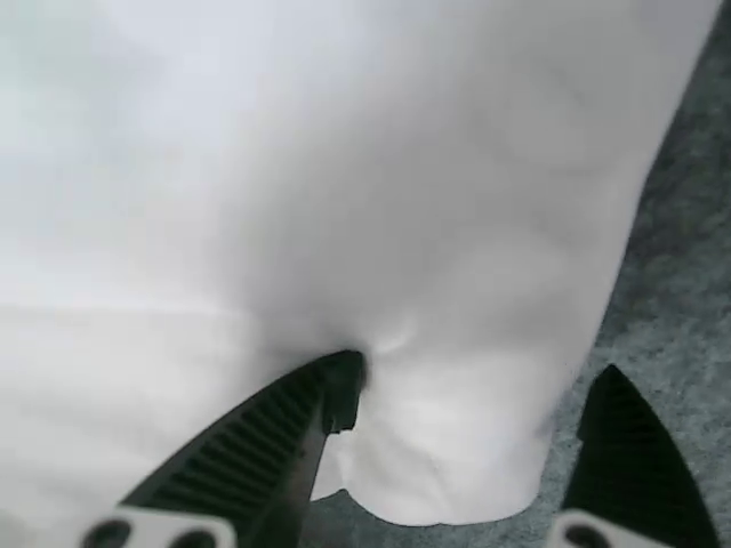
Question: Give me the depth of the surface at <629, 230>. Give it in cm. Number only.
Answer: 10.8

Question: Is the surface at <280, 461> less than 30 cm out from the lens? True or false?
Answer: true

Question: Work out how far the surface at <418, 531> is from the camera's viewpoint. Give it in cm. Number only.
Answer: 16.5

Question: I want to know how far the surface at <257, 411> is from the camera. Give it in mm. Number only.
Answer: 121

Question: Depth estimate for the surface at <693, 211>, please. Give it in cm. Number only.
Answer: 10.1

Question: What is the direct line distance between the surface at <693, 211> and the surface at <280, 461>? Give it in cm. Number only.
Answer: 9.8

